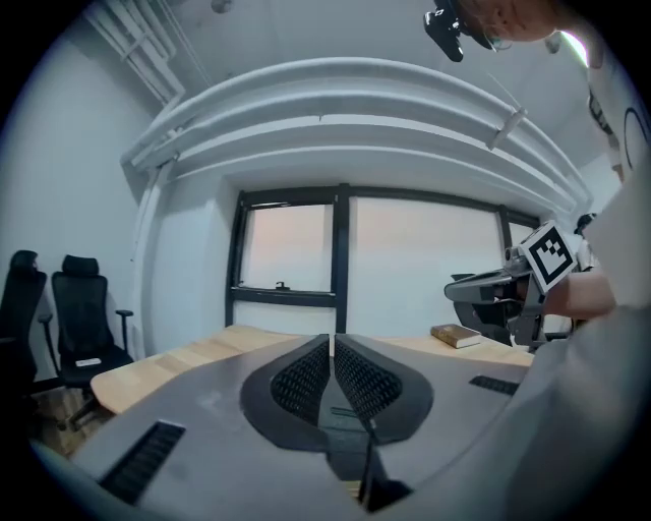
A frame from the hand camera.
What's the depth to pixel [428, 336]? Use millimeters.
approx. 666mm

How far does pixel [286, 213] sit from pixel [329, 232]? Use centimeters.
approx. 39.3cm

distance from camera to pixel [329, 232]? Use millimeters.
approx. 1164mm

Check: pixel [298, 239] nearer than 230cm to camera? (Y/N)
Y

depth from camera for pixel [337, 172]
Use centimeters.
approx. 101.8cm

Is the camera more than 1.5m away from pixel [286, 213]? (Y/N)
N

